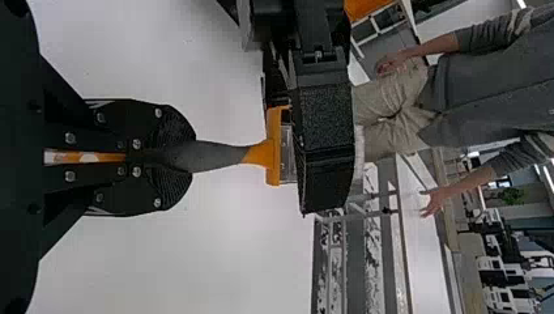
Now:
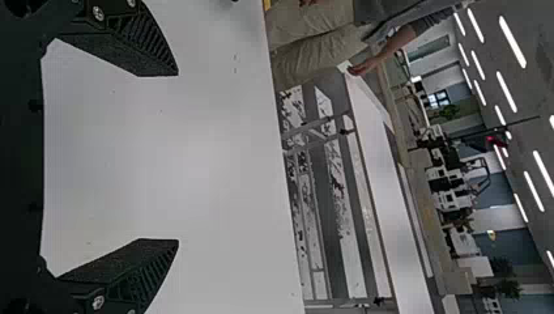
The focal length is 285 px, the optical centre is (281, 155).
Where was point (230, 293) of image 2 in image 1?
out of view
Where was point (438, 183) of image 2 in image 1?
[491, 276]
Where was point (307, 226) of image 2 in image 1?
[331, 304]
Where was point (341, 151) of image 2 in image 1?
[381, 223]
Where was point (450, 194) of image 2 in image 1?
[505, 292]
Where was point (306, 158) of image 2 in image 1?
[342, 228]
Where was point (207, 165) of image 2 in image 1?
[222, 272]
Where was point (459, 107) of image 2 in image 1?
[522, 193]
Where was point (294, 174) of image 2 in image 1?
[326, 243]
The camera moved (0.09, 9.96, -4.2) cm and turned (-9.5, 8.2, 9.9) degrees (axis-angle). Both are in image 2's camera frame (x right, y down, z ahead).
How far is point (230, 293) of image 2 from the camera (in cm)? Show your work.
In image 1: out of view, so can't triangulate
Depth by eye ≈ 41.8 cm
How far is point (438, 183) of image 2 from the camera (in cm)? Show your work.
In image 1: (491, 276)
Lens distortion: small
With the camera's turn undone = (491, 276) rotated by (9.5, -8.2, -9.9) degrees = (438, 187)
Disparity in y = 187 - 183 = 4 px, too small to triangulate
Depth by eye ≈ 844.3 cm
